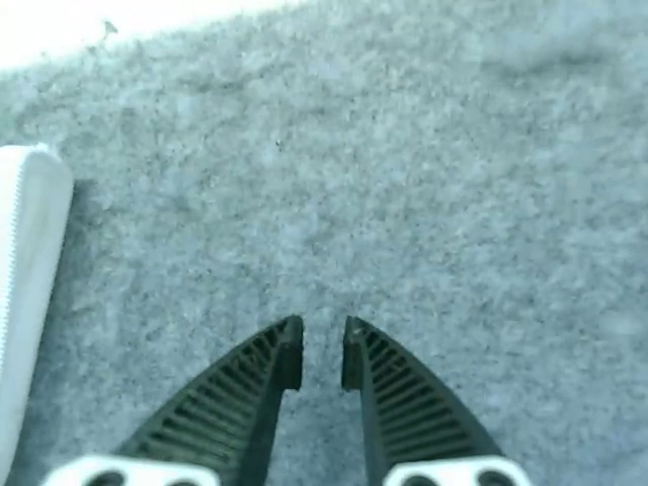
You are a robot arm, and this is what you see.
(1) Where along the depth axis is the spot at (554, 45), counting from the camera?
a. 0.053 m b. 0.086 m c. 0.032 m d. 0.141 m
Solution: d
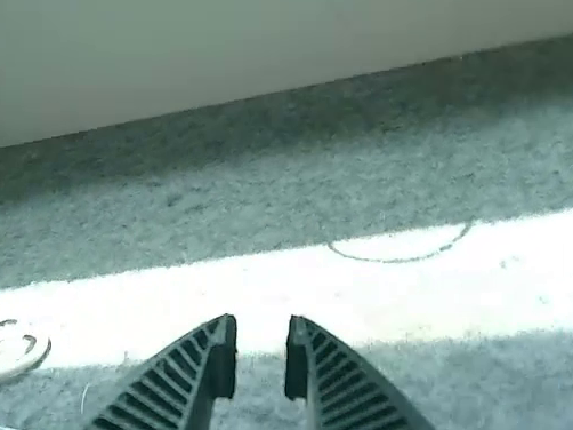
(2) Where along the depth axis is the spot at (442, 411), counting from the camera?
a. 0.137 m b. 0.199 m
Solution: b
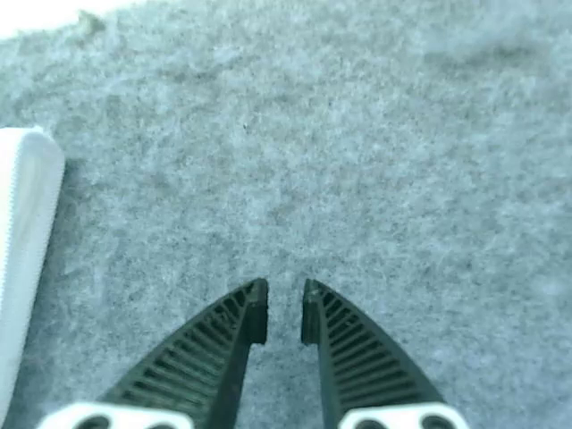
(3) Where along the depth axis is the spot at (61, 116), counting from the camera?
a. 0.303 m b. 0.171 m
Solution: b
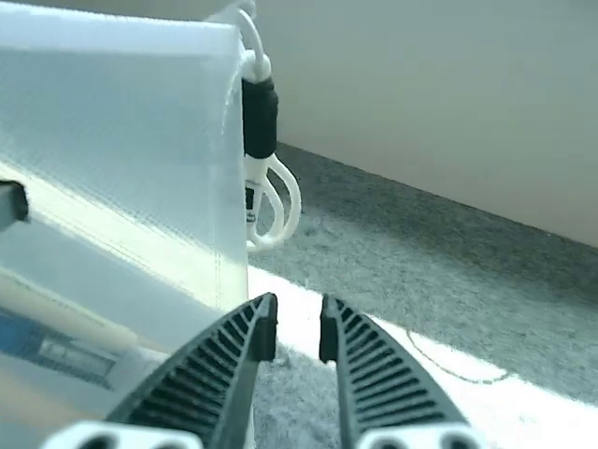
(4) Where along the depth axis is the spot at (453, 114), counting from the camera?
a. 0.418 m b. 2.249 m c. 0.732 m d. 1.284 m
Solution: a
